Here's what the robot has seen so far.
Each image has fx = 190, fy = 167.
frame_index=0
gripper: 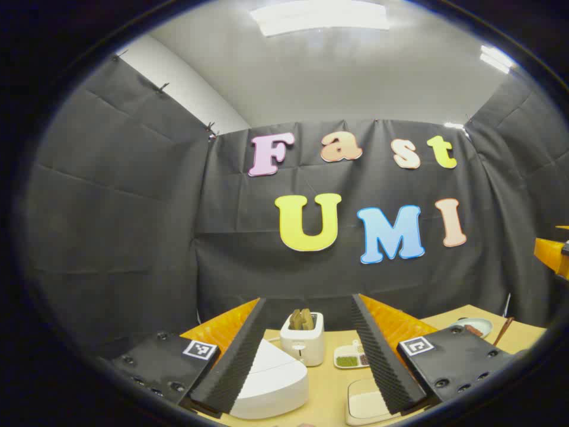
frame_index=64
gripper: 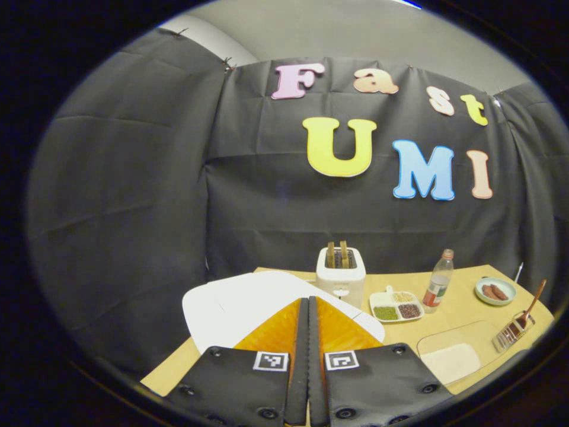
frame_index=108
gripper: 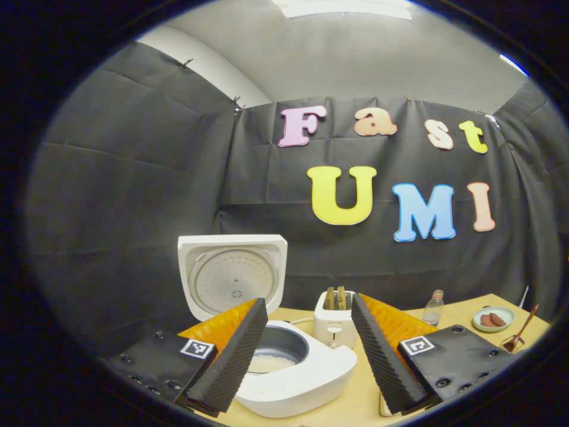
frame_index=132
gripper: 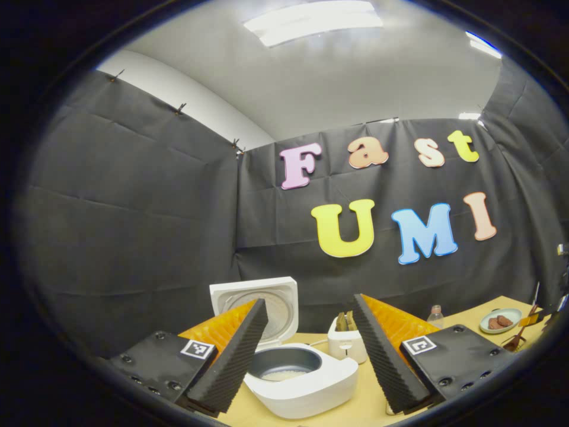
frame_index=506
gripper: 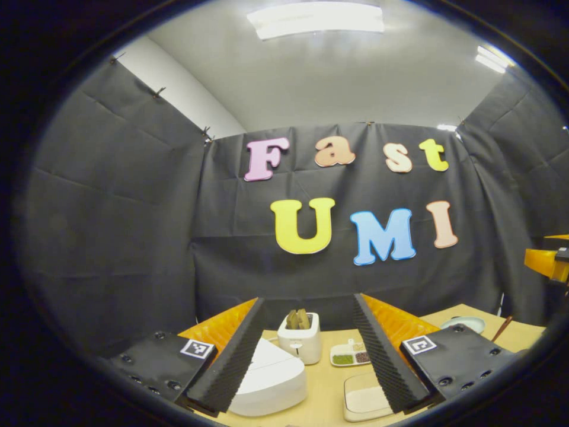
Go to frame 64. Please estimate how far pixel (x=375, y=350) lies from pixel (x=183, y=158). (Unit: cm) 100.7
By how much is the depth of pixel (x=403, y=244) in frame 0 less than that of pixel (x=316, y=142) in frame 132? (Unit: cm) 41.1
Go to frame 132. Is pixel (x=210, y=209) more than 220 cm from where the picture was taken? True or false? false
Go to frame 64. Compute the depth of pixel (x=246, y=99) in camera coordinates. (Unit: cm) 89.2
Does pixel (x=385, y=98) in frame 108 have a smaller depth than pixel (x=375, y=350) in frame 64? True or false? false
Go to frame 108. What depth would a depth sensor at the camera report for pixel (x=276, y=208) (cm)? 97.4
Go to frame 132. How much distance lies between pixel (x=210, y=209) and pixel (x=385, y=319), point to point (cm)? 115.2
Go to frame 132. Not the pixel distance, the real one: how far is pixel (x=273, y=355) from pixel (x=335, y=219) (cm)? 78.3
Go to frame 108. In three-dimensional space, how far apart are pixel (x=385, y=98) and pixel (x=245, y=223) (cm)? 121.8
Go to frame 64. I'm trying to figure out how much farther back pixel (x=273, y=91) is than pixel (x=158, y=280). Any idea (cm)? 14.0
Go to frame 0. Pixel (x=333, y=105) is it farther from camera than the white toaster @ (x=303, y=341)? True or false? true
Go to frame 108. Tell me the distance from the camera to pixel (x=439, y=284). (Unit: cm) 61.9
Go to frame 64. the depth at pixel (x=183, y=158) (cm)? 81.2
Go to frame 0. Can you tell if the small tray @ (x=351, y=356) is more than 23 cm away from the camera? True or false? true
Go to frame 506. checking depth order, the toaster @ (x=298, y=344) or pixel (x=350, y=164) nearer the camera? toaster @ (x=298, y=344)
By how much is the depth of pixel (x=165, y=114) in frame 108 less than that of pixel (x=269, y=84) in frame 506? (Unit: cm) 125.0
